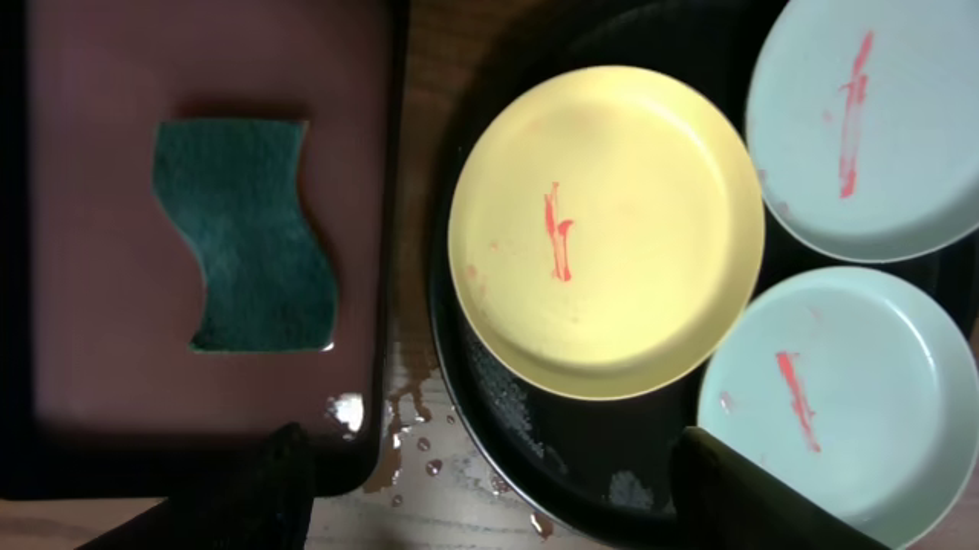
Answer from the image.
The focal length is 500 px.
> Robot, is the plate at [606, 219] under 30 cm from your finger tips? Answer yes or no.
Yes.
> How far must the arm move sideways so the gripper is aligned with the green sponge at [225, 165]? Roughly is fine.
Left by 13 cm.
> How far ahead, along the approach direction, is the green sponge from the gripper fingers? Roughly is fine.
16 cm.
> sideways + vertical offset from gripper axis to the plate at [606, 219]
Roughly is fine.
Right by 7 cm, then down by 3 cm.
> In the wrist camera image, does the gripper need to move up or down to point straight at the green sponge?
Up.
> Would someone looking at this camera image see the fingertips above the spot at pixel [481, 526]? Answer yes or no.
Yes.
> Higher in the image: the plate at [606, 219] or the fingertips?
The plate at [606, 219].
